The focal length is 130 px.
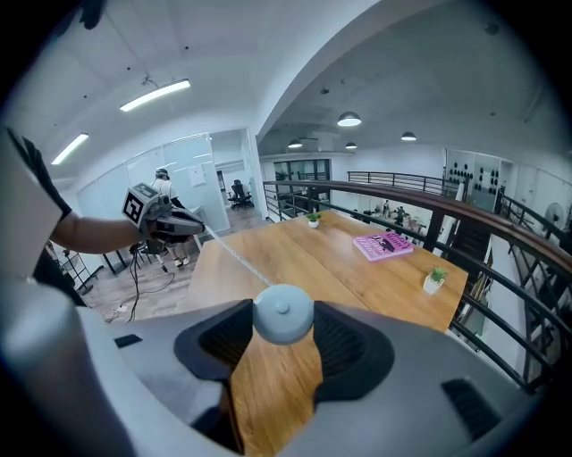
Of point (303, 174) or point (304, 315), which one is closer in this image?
point (304, 315)

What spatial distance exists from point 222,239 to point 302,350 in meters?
0.77

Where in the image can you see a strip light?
[154,95]

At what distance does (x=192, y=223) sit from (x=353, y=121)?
3371 mm

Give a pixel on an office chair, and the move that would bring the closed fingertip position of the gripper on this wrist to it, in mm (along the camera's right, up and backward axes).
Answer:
[238, 190], offset (-1767, 1685, -4671)

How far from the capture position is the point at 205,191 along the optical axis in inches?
107.11

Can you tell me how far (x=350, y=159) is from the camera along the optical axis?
616.0 centimetres

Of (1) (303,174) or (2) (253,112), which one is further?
(1) (303,174)

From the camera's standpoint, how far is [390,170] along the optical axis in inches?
179.17

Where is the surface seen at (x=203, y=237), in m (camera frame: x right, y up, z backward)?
(-1.941, -0.091, -2.907)

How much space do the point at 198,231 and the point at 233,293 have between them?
0.849ft

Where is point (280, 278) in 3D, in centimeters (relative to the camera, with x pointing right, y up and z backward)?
(-1.9, -16.1, -47.0)

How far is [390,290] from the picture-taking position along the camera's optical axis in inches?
13.39

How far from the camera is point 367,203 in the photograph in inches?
201.19

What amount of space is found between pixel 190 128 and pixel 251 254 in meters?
3.35

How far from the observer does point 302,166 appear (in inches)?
233.45

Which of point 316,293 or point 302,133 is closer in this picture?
point 316,293

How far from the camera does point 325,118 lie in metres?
4.03

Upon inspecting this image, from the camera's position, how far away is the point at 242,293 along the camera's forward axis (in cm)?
42.6
